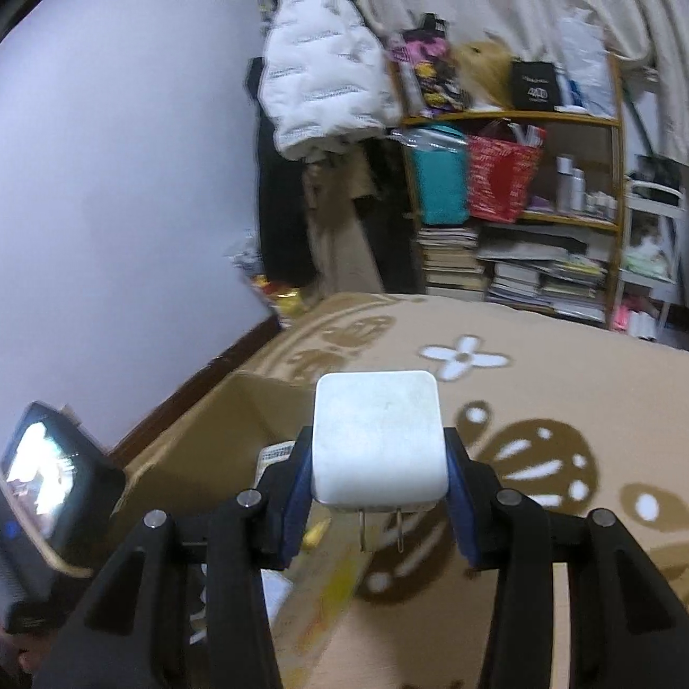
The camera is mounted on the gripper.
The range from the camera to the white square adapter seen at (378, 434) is 10 cm.
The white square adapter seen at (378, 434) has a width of 4 cm.
